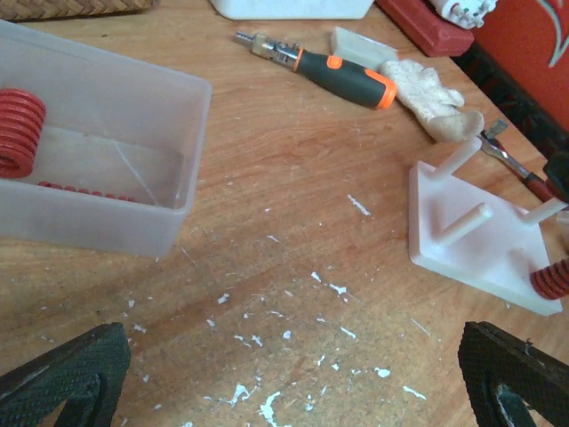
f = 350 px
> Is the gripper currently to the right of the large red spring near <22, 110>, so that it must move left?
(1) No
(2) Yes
2
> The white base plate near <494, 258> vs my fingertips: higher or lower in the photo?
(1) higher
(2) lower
1
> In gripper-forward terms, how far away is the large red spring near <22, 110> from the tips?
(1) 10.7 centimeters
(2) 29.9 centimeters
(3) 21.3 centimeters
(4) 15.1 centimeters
4
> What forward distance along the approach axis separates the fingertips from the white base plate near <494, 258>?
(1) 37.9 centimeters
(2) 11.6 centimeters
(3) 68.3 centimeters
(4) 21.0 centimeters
4
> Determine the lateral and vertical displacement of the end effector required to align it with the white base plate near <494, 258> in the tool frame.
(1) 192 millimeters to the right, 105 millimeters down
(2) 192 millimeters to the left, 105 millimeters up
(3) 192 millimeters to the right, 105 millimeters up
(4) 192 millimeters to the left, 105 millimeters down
1
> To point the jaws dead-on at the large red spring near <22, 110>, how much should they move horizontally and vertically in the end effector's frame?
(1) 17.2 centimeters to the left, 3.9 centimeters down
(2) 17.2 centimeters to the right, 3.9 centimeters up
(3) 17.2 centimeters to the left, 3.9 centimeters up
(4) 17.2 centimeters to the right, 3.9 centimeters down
3
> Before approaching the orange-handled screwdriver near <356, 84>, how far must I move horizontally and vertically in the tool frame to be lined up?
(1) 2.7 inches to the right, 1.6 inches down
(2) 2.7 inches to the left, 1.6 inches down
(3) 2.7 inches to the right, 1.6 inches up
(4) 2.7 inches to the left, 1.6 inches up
3
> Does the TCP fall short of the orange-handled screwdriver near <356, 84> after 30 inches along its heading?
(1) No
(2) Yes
1
